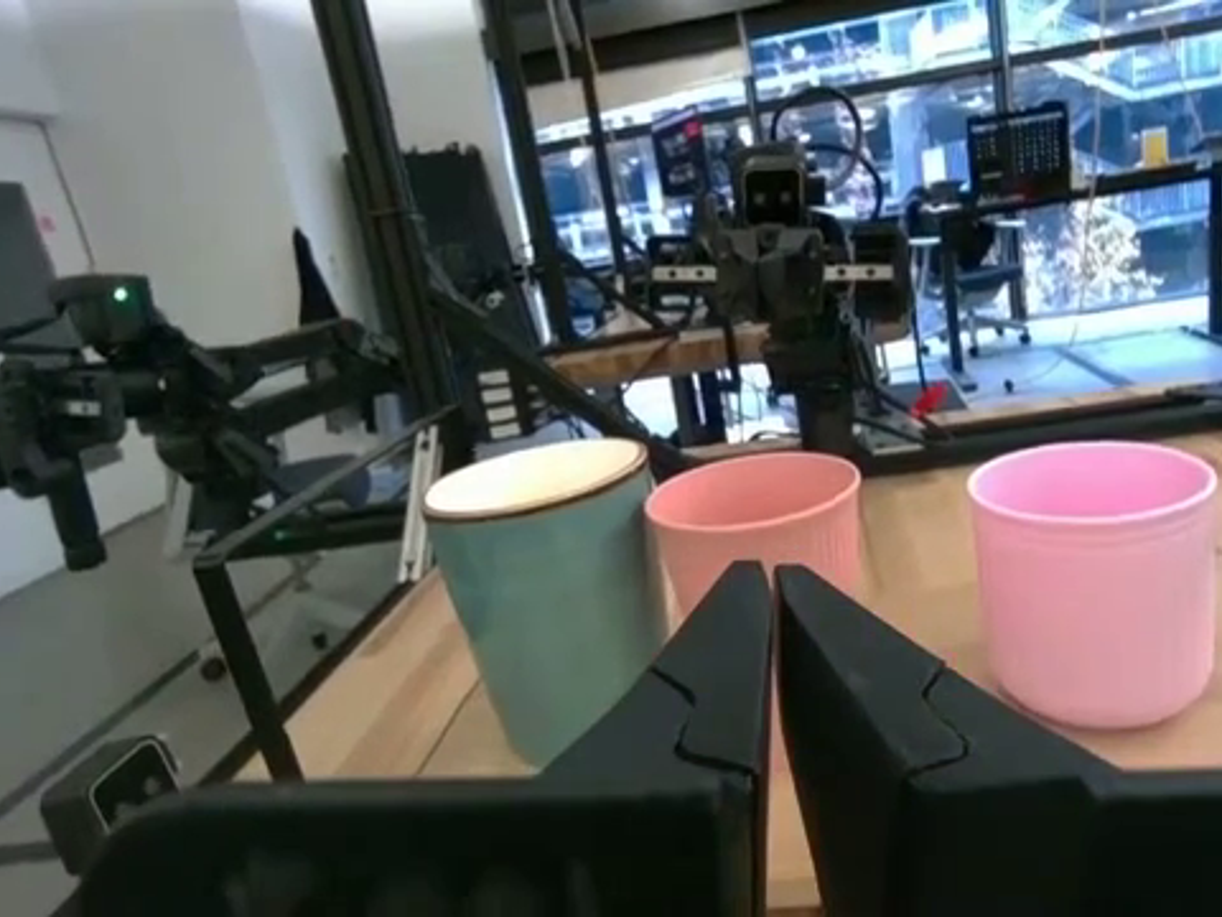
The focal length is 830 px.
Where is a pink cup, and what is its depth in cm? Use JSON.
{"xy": [1111, 574], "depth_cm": 27.6}
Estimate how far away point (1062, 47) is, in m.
3.991
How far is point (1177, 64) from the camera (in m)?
3.909
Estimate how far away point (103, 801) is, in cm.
37.9
